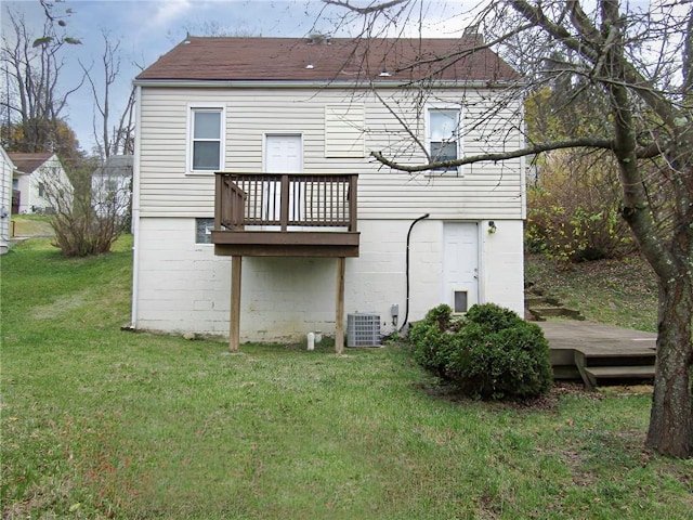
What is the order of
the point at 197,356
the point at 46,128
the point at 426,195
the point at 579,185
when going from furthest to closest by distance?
1. the point at 46,128
2. the point at 579,185
3. the point at 426,195
4. the point at 197,356

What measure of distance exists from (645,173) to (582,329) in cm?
383

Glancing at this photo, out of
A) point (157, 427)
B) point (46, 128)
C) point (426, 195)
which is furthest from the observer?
point (46, 128)

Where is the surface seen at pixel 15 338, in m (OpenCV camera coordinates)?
(-5.52, 1.31, 8.19)

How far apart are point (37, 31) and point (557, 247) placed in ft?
39.2

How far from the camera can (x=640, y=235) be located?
376 cm

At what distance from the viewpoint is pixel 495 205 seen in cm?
980

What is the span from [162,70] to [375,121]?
177 inches

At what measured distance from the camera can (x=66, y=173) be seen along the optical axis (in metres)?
15.8

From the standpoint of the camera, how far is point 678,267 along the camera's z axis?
3.70 m

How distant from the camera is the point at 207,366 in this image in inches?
272

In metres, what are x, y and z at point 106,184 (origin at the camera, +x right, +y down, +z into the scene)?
(-7.69, -2.41, 15.73)

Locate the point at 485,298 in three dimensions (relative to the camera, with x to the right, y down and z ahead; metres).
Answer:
(2.76, 0.76, 9.74)

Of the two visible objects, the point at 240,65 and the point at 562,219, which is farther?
the point at 562,219

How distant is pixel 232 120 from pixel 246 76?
964 mm

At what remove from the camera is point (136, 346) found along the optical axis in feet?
27.0

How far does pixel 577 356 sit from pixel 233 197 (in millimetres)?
5781

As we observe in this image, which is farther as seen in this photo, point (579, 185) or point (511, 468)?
point (579, 185)

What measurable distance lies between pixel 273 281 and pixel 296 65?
15.4 feet

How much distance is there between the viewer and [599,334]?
25.1ft

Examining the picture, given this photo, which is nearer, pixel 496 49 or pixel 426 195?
pixel 496 49

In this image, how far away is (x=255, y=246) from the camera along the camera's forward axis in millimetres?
8211

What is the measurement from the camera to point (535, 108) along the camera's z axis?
239 inches
